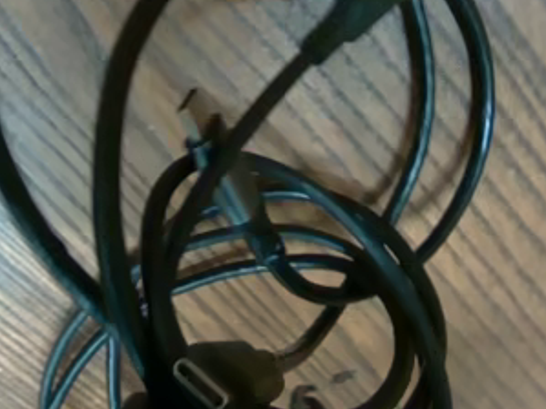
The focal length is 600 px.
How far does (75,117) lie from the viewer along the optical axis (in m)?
0.156

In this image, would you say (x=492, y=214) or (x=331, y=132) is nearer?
(x=331, y=132)

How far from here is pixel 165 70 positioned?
154 millimetres

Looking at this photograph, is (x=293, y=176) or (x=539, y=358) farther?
(x=539, y=358)

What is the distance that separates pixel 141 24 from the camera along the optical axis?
0.472ft

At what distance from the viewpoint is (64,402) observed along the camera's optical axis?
20.7 centimetres

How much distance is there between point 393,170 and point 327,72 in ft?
0.126

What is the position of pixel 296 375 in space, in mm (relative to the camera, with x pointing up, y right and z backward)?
(-63, 8, -218)

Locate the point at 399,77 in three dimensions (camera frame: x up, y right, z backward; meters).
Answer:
(0.035, 0.034, -0.167)

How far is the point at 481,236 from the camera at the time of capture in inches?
7.88

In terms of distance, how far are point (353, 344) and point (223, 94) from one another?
10.6 centimetres

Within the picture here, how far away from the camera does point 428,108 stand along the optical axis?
17.2 centimetres

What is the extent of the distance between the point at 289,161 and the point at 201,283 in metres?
0.048

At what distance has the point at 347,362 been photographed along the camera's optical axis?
21.9 cm

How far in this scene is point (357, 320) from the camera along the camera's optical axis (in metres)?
0.209

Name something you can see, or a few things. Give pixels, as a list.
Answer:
- flat-ended plug [223, 382]

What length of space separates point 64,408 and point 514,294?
0.166 meters
